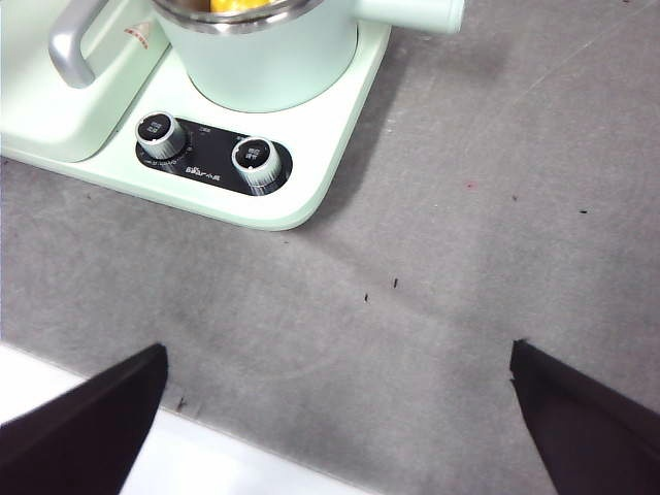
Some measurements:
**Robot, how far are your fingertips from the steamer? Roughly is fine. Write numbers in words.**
Twenty-eight centimetres

